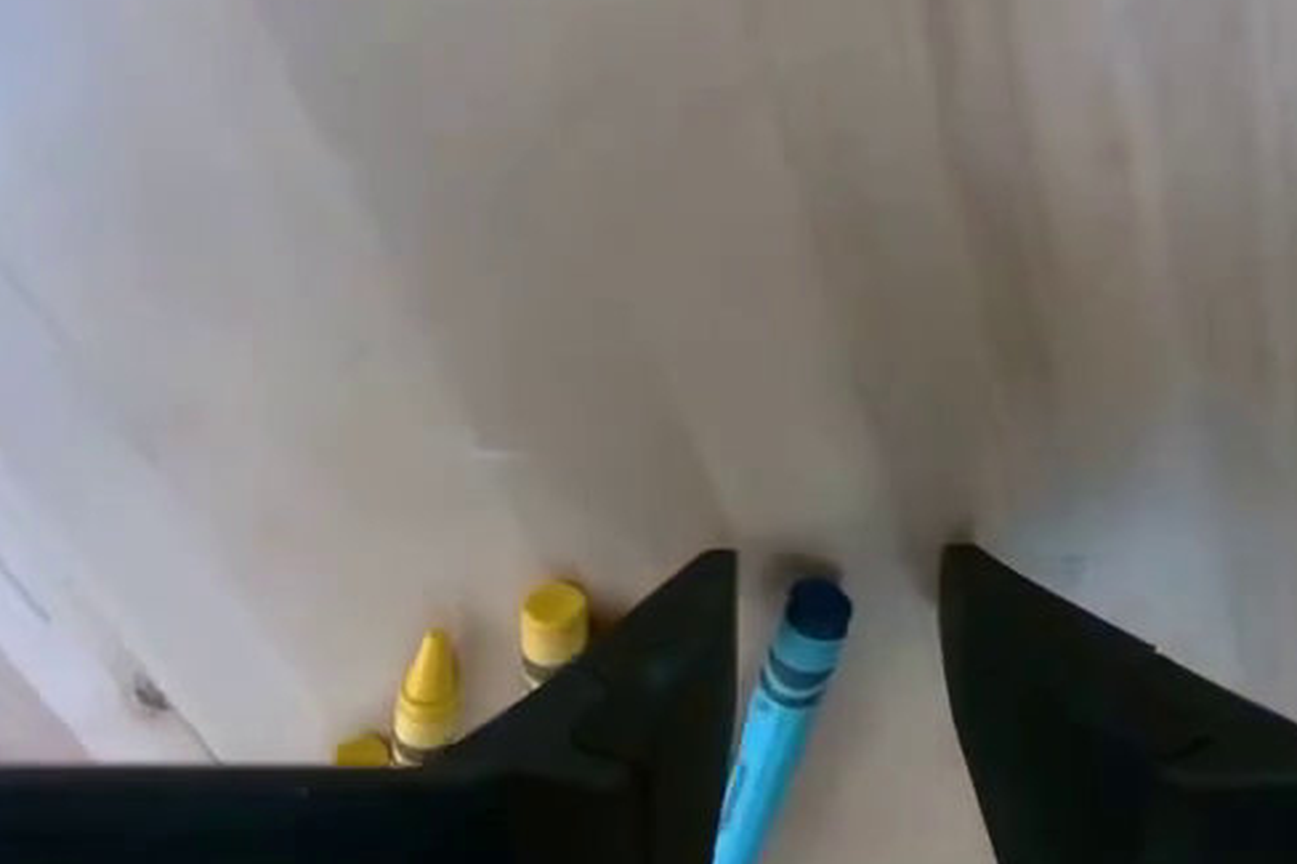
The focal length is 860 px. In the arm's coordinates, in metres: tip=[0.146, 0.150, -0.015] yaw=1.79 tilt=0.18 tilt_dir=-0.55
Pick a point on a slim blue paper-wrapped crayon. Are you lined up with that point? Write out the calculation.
Slim blue paper-wrapped crayon: pixel (788, 716)
Spot straight below the gripper: (847, 593)
Error right in the picture ≈ -0.007 m
Error up in the picture ≈ -0.013 m
Picture right, in the arm's axes = (cos(yaw), sin(yaw)) = (cos(1.79), sin(1.79)) = (-0.217, 0.976)
Picture up, in the arm's axes = (-sin(yaw), cos(yaw)) = (-0.976, -0.217)
Move = error right * picture right + error up * picture up = -0.007 * (-0.217, 0.976) + (-0.013) * (-0.976, -0.217) = (0.014, -0.004) m
Target = tip + move = (0.146, 0.150) + (0.014, -0.004) = (0.160, 0.146) m
Distance to move = sqrt(0.014^2 + (-0.004)^2) = 0.015 m
Lined up (within 0.02 m)? 0.015 < 0.02, so yes
